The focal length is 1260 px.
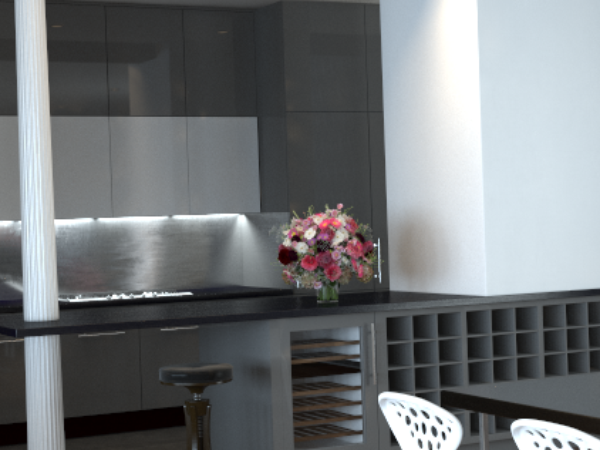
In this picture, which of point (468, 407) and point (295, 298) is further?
point (295, 298)

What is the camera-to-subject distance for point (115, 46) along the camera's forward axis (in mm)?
8917

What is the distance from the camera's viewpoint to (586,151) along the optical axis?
295 inches

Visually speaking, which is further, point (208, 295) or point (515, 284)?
point (208, 295)

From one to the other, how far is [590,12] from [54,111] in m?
3.63

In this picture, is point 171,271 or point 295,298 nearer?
point 295,298

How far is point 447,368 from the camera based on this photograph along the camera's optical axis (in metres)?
7.23

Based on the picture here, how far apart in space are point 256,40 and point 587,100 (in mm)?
2880

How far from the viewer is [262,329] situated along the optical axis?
259 inches

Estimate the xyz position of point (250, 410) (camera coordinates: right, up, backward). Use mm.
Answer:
(-264, -993, -6734)

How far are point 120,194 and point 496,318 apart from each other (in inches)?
116

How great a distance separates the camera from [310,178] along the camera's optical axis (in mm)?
9189

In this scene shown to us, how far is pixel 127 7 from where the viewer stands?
8.96 m

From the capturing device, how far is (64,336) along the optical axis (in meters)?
8.27

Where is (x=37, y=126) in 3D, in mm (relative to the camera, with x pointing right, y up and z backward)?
(-1326, 500, -6308)

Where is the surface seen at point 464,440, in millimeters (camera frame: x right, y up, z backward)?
(912, -1202, -7095)

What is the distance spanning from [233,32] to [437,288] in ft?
9.46

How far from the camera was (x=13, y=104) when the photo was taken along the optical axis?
8.55m

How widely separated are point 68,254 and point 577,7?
3.97 metres

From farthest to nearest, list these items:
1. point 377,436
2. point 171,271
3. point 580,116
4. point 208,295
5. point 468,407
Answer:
point 171,271 → point 208,295 → point 580,116 → point 377,436 → point 468,407

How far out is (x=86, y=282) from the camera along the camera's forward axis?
30.1ft

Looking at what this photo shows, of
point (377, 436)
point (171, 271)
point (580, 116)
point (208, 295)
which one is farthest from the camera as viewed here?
point (171, 271)

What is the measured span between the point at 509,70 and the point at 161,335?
3.01 meters
